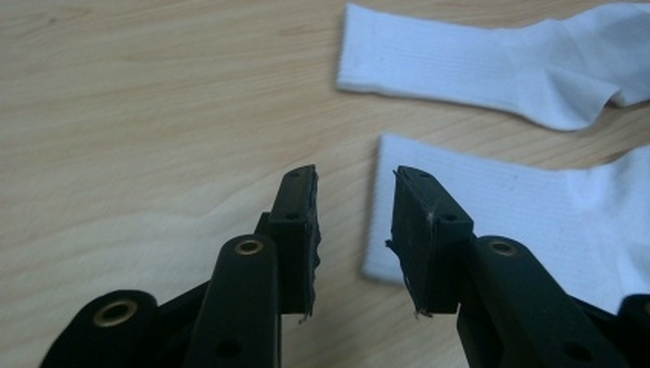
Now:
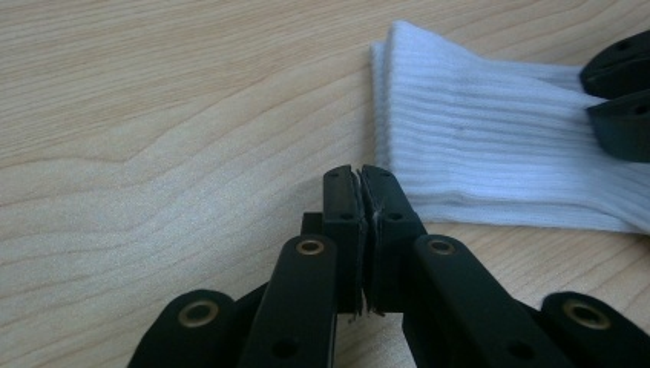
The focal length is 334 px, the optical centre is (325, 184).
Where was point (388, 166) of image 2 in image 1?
moved
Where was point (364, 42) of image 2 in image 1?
[390, 128]
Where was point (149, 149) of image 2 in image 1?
[220, 207]
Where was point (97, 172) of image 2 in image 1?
[179, 224]
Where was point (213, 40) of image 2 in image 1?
[272, 121]
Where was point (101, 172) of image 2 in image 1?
[183, 224]
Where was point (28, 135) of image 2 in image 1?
[128, 191]
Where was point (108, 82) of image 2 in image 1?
[189, 151]
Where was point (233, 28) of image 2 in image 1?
[287, 112]
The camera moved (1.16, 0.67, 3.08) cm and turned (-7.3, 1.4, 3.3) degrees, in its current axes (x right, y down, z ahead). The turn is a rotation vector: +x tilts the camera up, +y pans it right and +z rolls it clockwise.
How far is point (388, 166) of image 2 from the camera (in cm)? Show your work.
Same point in image 1: it moved, so can't triangulate
Depth by eye ≈ 9.7 cm
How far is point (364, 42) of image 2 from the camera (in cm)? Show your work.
Same point in image 1: (390, 128)
Lens distortion: small
Without the rotation = (390, 128) rotated by (7.3, -1.4, -3.3) degrees = (379, 80)
Disparity in y = 80 − 42 = 38 px
Pixels from centre = 80 − 184 = -104 px
Depth = (focal length × move down − pixels from centre × move ahead) ÷ disparity = (334 × 0.67 − (-104) × 3.08) ÷ 38 = (223.78 − (-320.32)) ÷ 38 = 544.1 ÷ 38 = 14.3 cm
